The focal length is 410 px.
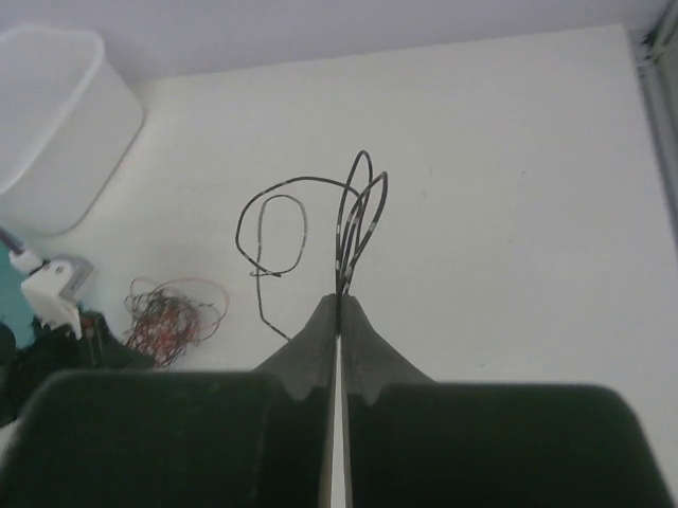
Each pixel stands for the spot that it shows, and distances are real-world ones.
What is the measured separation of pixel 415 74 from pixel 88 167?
0.552 metres

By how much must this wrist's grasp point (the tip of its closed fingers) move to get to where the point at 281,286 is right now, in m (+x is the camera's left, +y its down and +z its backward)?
(0.080, 0.019, -0.424)

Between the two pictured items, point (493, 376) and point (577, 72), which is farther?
point (577, 72)

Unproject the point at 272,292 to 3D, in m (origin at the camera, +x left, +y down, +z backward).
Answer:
(0.093, 0.046, -0.573)

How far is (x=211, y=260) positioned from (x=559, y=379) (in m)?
0.482

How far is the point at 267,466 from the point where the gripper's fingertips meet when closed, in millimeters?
116

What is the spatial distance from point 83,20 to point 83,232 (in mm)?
363

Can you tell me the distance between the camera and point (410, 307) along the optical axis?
521 mm

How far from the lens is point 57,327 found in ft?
1.248

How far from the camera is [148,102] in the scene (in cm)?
78.9

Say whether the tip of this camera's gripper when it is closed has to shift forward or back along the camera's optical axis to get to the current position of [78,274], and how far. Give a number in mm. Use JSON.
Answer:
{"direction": "forward", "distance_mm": 226}

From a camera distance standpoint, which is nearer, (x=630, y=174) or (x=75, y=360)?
(x=75, y=360)

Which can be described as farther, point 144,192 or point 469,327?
point 144,192

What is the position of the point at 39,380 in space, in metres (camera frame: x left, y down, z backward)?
(0.263, 0.106, -0.357)

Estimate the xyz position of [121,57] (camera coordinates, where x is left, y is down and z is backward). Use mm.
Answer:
(412, -380, -769)

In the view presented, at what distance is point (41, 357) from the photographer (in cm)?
36.3

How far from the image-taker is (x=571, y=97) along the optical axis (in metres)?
0.589

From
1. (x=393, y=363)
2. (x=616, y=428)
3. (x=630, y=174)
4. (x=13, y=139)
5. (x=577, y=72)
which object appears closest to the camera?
(x=616, y=428)

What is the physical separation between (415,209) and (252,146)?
29.9cm

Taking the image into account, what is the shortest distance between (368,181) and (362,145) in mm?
67

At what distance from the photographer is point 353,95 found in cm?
68.1

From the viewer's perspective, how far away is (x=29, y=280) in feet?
1.195

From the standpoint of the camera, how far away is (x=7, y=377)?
331 millimetres

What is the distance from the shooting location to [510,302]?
0.496m

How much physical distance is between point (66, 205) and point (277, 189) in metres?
0.341

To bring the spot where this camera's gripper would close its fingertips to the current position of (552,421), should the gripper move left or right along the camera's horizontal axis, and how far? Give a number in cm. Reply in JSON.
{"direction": "right", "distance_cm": 1.8}

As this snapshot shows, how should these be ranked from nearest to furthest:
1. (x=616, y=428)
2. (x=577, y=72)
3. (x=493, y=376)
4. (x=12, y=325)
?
1. (x=616, y=428)
2. (x=493, y=376)
3. (x=577, y=72)
4. (x=12, y=325)
